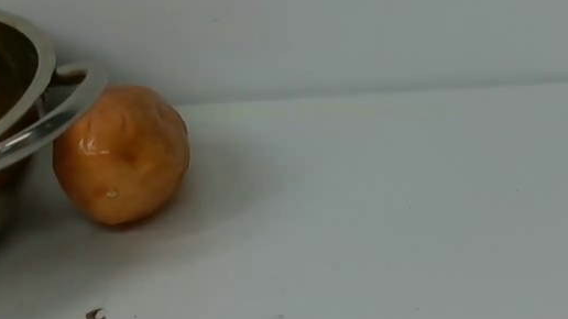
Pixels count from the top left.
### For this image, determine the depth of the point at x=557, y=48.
57.3 cm

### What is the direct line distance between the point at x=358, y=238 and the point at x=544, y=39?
19.3 cm

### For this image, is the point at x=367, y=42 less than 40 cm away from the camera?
no

